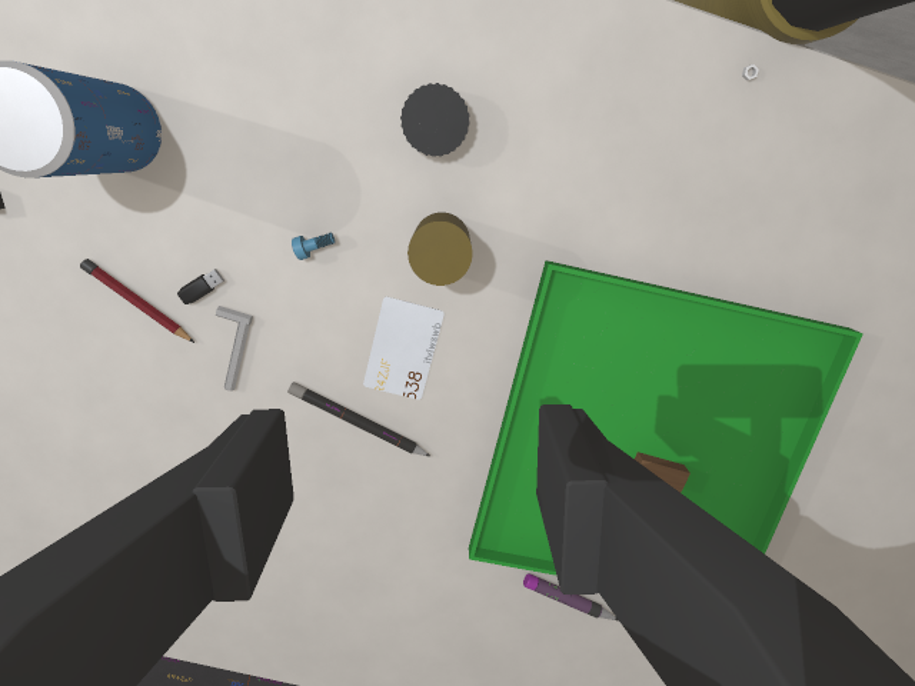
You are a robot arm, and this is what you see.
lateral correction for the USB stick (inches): 7.9 left
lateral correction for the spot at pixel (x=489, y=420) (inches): 1.8 right
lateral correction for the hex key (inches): 6.8 left
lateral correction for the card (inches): 1.2 left
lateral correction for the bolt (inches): 4.0 left
